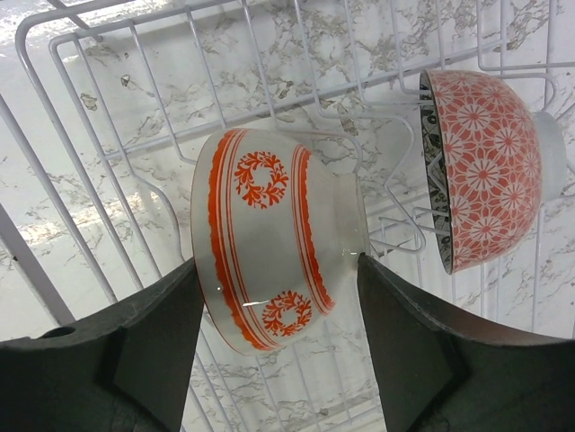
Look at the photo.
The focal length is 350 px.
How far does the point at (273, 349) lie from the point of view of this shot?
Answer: Around 16.3cm.
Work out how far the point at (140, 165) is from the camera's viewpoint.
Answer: 23.0cm.
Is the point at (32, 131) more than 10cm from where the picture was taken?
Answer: Yep
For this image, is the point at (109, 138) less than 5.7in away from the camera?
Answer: Nope
